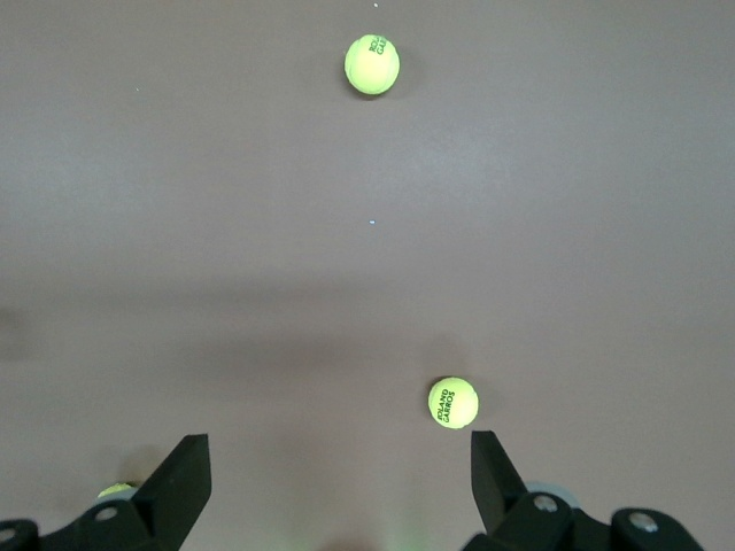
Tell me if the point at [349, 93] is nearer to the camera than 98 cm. Yes.
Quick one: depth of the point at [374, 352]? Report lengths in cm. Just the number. 65.1
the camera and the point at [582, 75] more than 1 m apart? No.
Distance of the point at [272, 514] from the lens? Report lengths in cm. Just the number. 69.4
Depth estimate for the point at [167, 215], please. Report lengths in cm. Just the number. 62.6
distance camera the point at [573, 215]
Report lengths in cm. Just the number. 61.6
